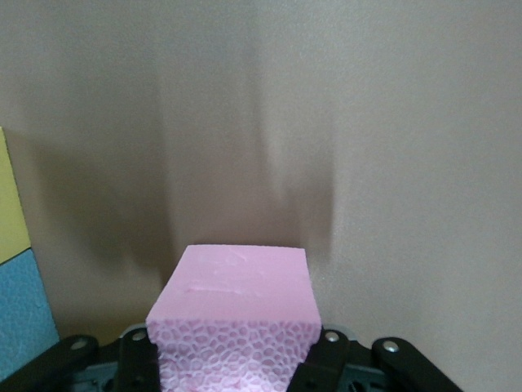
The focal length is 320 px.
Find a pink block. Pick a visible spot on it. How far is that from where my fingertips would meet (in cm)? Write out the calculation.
Where the fingertips would meet: at (243, 319), depth ≈ 16.4 cm
Pink block: at (234, 322), depth ≈ 10.2 cm
Forward = object depth − fingertip depth = 10.2 − 16.4 = -6.2 cm
Right of the fingertips ≈ 0.1 cm
Down from the fingertips ≈ -2.3 cm
Total distance = √(forward² + right² + down²) = √((-6.2)² + 0.1² + (-2.3)²) = 6.6 cm
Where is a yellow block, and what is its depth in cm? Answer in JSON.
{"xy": [13, 230], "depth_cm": 14.9}
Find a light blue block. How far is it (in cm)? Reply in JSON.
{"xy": [28, 328], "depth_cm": 15.4}
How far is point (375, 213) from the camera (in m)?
0.161
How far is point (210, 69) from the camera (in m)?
0.143
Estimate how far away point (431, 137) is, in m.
0.152
